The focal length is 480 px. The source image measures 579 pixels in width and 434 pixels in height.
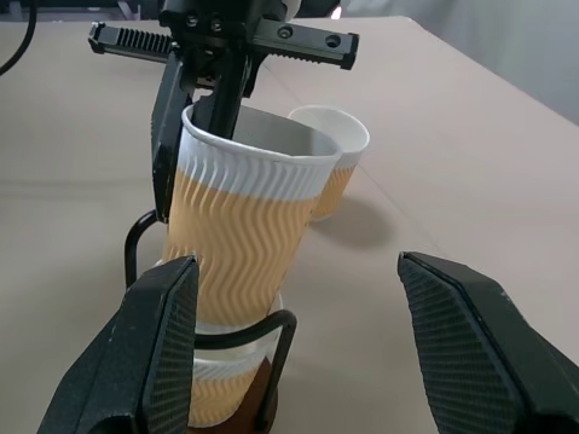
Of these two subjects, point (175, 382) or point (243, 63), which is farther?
point (243, 63)

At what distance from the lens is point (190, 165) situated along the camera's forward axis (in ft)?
0.564

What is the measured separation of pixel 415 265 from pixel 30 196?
379mm

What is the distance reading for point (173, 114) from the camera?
20.2 centimetres

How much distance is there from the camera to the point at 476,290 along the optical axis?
0.267 ft

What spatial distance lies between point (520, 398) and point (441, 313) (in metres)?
0.022

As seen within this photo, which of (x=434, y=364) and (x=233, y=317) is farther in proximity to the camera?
(x=233, y=317)

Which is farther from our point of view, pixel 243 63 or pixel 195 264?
pixel 243 63

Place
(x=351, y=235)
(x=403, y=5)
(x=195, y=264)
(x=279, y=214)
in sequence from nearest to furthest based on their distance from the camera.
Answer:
(x=195, y=264) → (x=279, y=214) → (x=351, y=235) → (x=403, y=5)

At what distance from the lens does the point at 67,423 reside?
0.059 m

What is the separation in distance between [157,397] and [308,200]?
0.420 feet

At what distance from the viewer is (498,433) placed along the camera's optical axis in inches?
2.69

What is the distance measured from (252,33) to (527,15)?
92.1 centimetres

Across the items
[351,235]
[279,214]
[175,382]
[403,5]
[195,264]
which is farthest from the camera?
[403,5]

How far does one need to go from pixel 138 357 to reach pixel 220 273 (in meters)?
0.126

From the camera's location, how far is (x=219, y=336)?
7.42 inches

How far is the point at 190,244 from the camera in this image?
0.188 meters

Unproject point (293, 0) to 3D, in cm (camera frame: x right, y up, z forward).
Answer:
(0.2, 10.0, 21.7)

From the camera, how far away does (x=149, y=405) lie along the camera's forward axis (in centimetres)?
6.1

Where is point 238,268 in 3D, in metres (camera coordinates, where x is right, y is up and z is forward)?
(-0.021, -0.021, 0.191)

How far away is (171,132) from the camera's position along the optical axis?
20.2cm

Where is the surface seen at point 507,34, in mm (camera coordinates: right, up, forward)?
(423, 356, 952)
